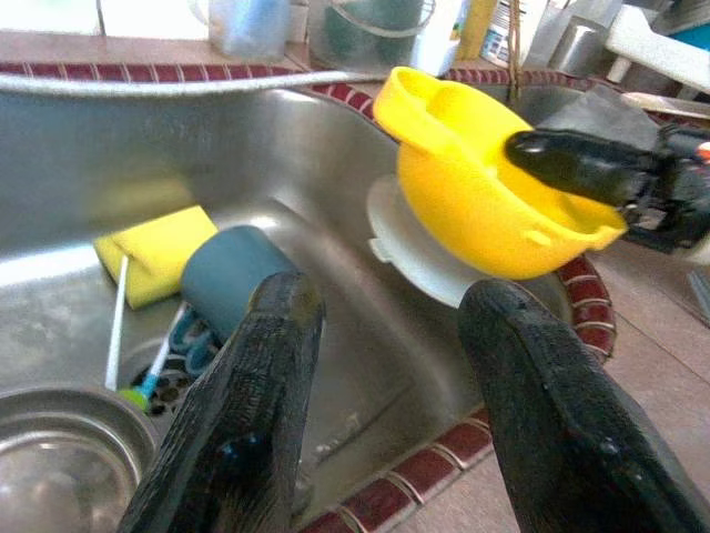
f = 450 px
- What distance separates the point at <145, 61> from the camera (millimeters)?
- The scene depth at the point at <145, 61> is 340 millimeters.
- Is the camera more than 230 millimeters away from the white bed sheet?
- I can't find the white bed sheet in this picture.
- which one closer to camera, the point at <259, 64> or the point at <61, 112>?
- Between the point at <259, 64> and the point at <61, 112>, the lens is nearest to the point at <61, 112>.
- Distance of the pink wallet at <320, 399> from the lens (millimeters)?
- The camera can't see the pink wallet from here.
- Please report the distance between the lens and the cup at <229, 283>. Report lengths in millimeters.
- From the lens, the cup at <229, 283> is about 318 millimeters away.
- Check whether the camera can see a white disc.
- yes
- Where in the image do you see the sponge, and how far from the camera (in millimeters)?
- <155, 249>, 360 millimeters
